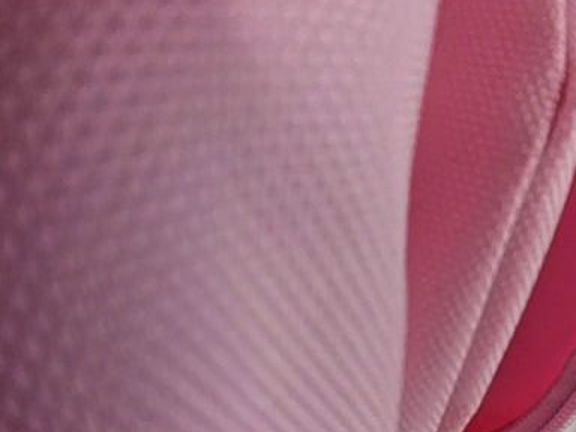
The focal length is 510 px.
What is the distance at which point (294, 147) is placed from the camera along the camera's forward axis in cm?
5.6

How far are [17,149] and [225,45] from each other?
0.075 ft

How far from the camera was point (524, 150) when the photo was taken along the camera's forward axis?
0.07 meters

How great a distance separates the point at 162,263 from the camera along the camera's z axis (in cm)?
4.9

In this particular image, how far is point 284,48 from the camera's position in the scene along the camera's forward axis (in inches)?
2.09

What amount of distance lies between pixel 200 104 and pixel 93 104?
0.01m

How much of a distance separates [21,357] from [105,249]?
0.044 ft

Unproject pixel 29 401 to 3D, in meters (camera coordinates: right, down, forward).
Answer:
(-0.025, 0.017, 0.043)

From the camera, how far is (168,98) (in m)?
0.05

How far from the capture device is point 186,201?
0.05 meters

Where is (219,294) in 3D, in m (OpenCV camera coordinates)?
(-0.007, 0.008, 0.052)

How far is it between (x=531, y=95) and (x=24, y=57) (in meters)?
0.07

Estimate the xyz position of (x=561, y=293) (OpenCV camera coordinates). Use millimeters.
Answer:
(59, 16, 98)

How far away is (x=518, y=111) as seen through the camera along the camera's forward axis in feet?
0.24

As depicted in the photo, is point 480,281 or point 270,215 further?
point 480,281

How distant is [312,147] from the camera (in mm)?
57

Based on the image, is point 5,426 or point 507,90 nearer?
point 5,426

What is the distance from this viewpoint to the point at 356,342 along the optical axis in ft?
0.20

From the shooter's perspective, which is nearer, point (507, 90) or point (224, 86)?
point (224, 86)

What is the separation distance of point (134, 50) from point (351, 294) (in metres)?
0.04
